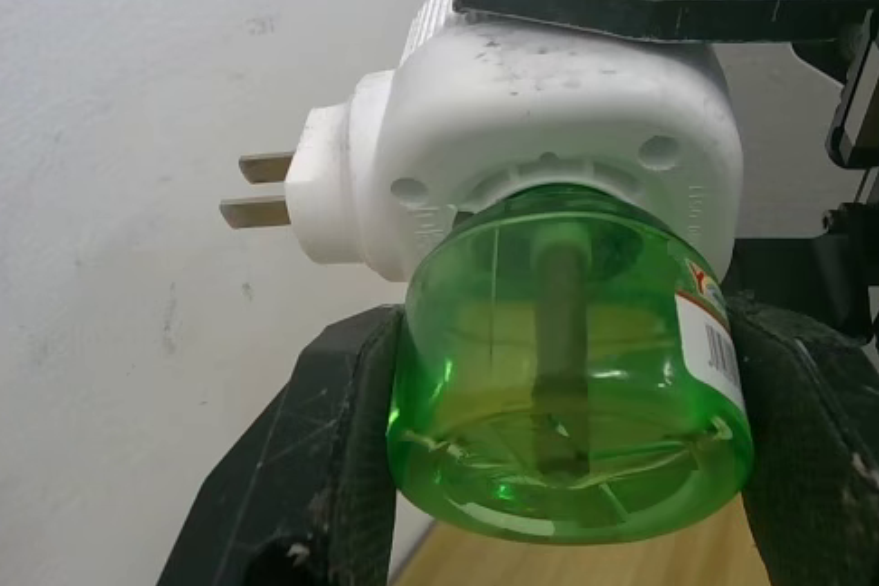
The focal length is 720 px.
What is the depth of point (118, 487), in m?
0.197
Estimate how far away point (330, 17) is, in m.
0.243
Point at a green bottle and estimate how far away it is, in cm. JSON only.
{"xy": [567, 413], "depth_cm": 7.4}
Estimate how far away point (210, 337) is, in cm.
21.8
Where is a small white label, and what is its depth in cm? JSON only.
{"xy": [708, 348], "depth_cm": 7.8}
